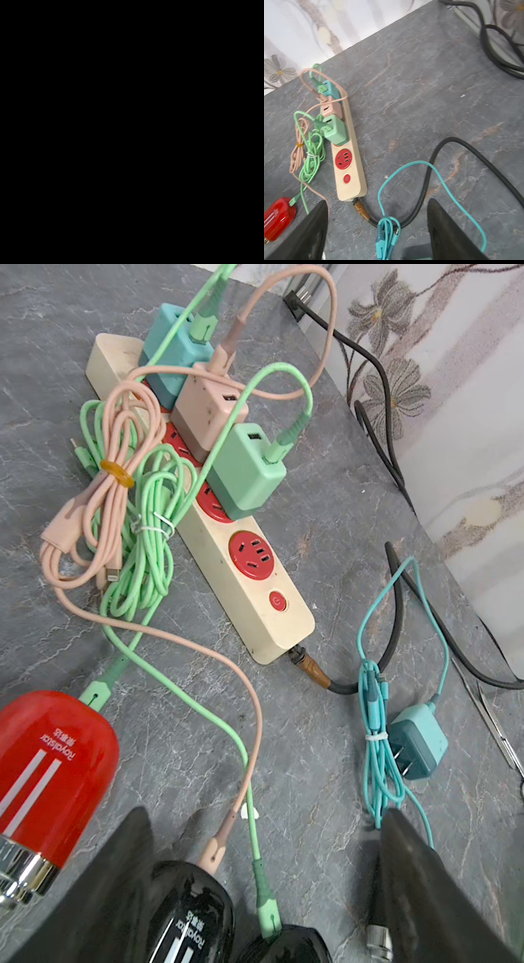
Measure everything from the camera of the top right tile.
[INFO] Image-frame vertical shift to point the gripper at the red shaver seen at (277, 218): down
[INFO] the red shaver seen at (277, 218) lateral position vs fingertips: left 18.3 cm
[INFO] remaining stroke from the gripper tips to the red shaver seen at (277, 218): 10.9 cm
